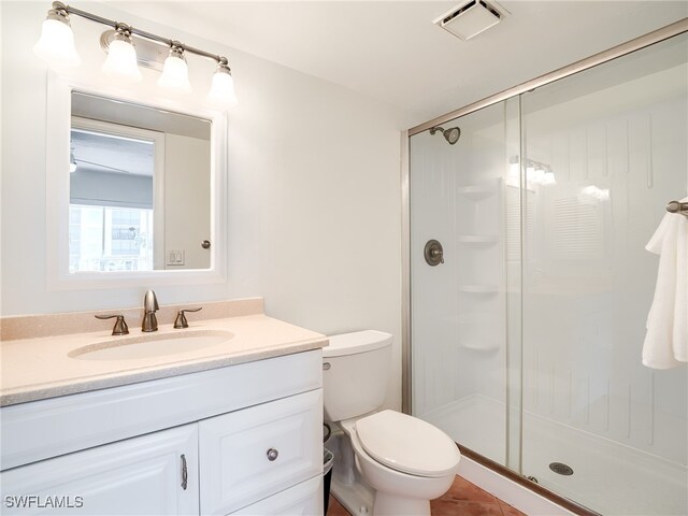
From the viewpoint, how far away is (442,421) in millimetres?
2072

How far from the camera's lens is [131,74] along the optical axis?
46.5 inches

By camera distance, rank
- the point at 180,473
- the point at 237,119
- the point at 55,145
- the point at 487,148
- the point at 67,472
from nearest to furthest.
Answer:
1. the point at 67,472
2. the point at 180,473
3. the point at 55,145
4. the point at 237,119
5. the point at 487,148

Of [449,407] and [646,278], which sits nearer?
[646,278]

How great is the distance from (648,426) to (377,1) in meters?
2.27

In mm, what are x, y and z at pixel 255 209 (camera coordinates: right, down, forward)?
(-405, -223, 1552)

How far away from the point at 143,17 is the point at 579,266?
2.26 metres

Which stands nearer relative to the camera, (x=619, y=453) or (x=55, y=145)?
(x=55, y=145)

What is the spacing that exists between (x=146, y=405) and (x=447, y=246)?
5.91 ft

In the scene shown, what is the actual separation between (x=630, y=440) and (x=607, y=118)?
160 centimetres

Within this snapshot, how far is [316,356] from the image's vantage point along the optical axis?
1.11 meters

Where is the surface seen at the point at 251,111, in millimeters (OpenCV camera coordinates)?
(-423, -667, 1545)

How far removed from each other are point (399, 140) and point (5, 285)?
6.38ft

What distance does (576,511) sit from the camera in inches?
56.5

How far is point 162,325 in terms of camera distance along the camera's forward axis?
4.31 feet

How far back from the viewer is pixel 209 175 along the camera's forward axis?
1.44 m

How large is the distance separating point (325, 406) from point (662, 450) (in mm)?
1620

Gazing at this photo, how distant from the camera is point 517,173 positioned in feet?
6.08

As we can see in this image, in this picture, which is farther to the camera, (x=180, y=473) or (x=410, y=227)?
(x=410, y=227)

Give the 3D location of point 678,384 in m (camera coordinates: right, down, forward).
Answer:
(1.58, 0.60, 1.60)

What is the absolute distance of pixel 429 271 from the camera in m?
2.17

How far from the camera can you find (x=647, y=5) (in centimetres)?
125

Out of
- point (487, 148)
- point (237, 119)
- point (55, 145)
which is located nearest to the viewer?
point (55, 145)
